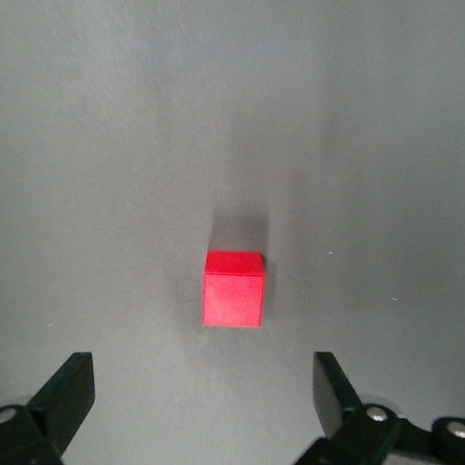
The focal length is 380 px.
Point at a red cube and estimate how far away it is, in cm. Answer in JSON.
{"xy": [233, 281], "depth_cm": 21.5}
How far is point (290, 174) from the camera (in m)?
0.232
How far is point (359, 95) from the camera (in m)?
0.218
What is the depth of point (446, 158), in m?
0.226
